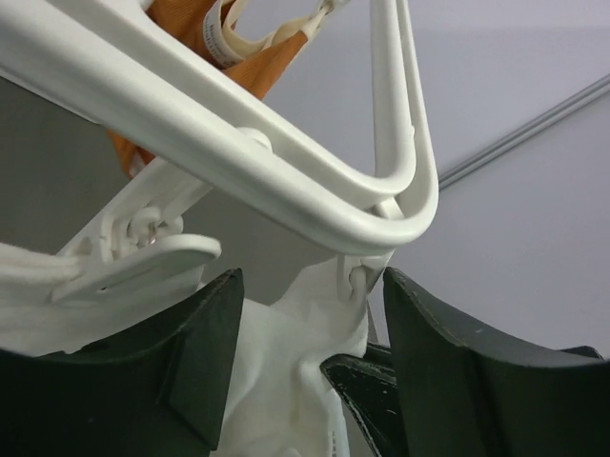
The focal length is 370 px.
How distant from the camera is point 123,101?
0.07 m

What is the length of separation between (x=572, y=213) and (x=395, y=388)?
864 mm

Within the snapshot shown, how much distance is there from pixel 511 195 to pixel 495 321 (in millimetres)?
312

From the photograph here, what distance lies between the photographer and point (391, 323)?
136 millimetres

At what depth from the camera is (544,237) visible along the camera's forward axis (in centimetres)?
83.7

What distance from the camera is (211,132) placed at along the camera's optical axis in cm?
8.1

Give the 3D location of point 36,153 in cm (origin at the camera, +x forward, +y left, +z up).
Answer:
(54.6, 40.5, 11.2)

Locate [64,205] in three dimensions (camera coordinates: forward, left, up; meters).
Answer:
(0.540, 0.360, 0.035)

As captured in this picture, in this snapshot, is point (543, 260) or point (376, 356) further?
point (543, 260)

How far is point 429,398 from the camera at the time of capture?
91mm

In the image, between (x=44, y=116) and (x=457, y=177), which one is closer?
(x=44, y=116)

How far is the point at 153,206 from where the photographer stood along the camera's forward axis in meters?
0.14

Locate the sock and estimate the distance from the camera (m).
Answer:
(285,363), 0.171 m

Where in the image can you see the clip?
(356, 277)

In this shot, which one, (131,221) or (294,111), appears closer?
(131,221)

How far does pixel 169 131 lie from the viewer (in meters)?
0.08

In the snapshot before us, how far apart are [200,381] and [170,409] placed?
0.065 feet

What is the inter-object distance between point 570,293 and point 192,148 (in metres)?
0.91

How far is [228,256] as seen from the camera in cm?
73.1
